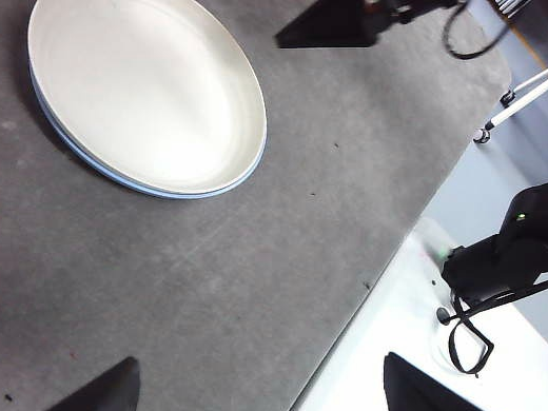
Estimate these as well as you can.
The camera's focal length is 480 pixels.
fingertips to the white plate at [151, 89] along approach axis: 13.3 inches
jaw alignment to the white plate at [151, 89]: Left: 3.9 inches, up: 2.3 inches
